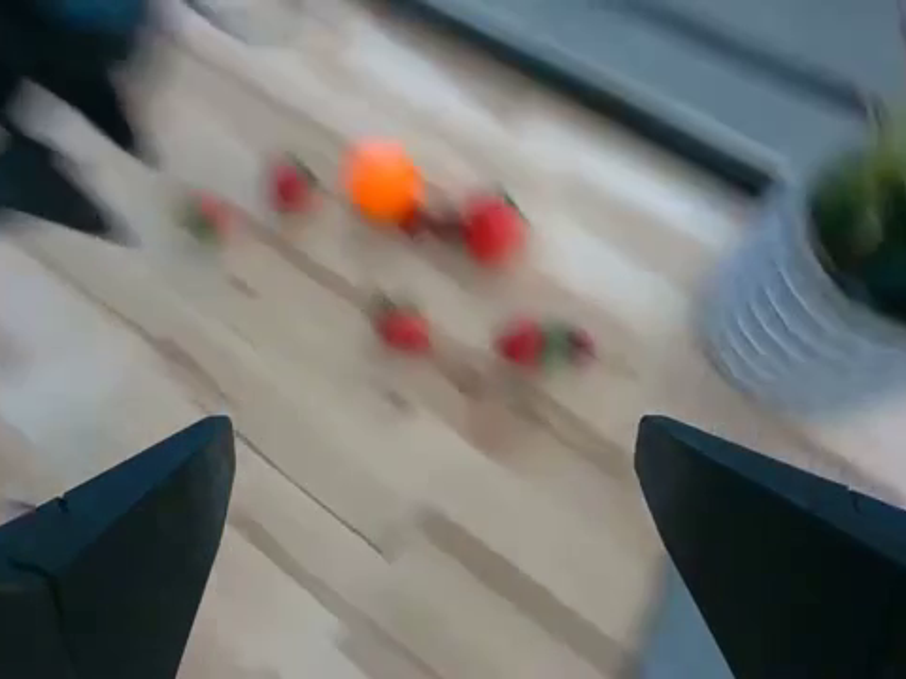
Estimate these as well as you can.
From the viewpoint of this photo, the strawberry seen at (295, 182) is 45 cm away.
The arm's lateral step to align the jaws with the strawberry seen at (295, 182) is 8 cm to the left.
